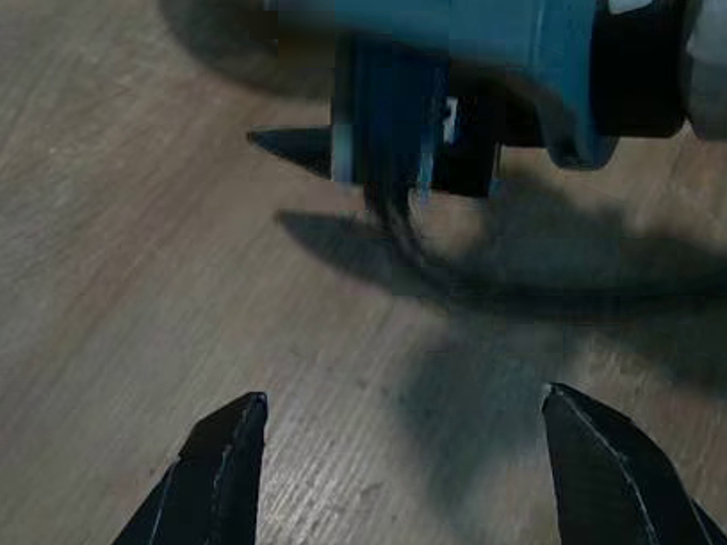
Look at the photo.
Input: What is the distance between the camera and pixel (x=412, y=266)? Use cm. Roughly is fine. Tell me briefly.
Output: About 26cm from the camera.
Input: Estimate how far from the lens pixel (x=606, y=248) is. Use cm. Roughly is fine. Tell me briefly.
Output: I'd say 26cm.
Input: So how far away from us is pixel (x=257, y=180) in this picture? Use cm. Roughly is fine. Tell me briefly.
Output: About 28cm.
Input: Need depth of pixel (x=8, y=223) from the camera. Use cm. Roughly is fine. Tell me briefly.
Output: Roughly 27cm.
